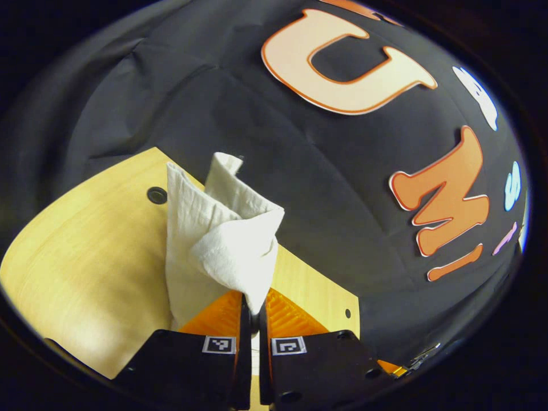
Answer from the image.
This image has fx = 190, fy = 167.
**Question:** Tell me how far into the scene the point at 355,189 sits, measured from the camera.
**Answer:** Approx. 17.0 inches.

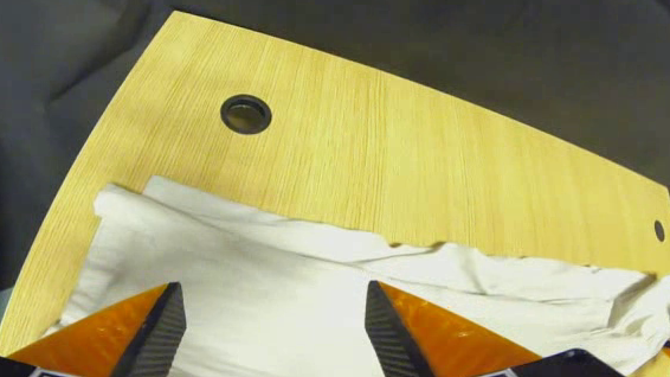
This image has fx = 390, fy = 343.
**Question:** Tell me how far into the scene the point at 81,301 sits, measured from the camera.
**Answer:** Approx. 9.7 inches.

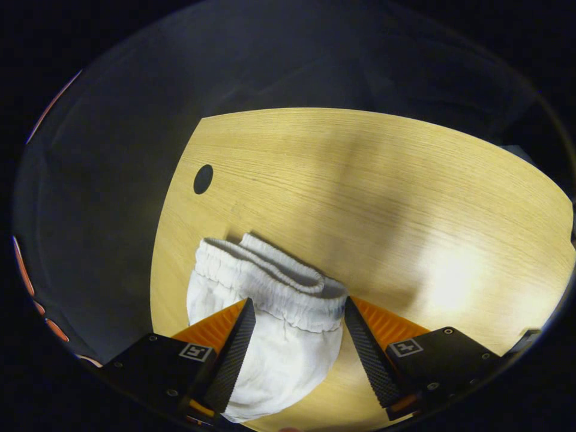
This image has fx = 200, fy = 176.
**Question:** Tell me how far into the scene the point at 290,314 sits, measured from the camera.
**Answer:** Approx. 5.6 inches.

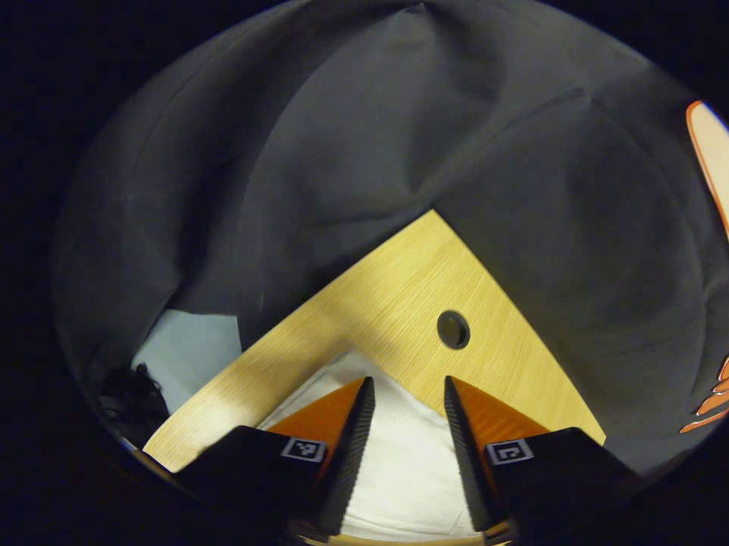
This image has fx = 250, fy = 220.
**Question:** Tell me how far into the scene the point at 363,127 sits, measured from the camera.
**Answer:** Approx. 8.0 inches.

